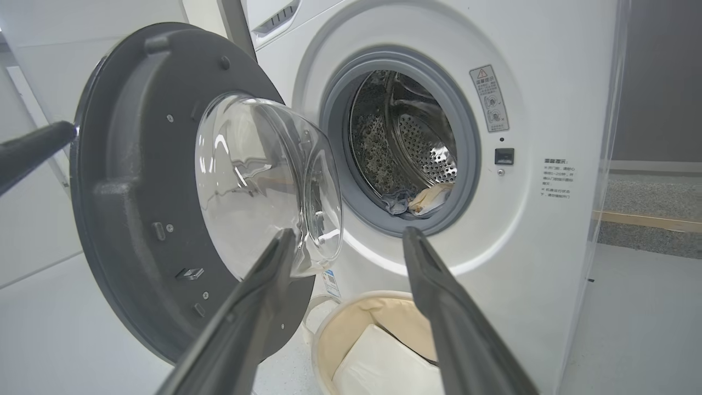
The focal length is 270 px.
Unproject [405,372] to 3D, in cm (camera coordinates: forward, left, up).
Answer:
(50.3, -10.6, -33.5)

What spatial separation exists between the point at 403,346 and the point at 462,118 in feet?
1.479

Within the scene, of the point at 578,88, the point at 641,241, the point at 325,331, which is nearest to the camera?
the point at 578,88

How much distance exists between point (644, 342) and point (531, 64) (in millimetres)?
671

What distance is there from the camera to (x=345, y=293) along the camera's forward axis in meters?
0.751

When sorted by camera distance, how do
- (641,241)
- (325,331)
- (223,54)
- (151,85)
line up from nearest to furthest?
1. (151,85)
2. (223,54)
3. (325,331)
4. (641,241)

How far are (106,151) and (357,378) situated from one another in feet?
1.675

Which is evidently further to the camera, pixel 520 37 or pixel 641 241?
pixel 641 241

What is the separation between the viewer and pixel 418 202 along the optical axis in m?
0.557

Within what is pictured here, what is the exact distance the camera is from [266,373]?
0.651m

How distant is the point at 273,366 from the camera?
668mm

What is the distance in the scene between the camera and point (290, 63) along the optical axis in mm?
532

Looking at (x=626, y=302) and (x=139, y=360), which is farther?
(x=139, y=360)

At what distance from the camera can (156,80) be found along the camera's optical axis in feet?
0.744

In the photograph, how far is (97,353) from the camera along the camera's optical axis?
2.542 feet

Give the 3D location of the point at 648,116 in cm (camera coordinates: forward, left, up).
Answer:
(83.7, -99.6, 26.7)

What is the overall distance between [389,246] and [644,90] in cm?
102.0

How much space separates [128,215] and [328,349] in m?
0.414

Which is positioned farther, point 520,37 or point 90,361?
point 90,361

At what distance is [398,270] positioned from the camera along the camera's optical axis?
55.5cm

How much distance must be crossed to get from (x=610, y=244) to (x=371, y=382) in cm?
83.4

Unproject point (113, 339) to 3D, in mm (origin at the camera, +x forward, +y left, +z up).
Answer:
(819, 749, -457)

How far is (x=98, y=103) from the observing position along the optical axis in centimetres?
20.1
